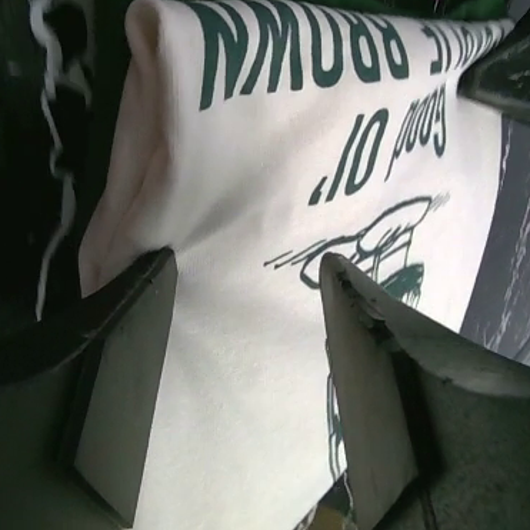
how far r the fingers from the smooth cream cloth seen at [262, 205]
1.9 cm
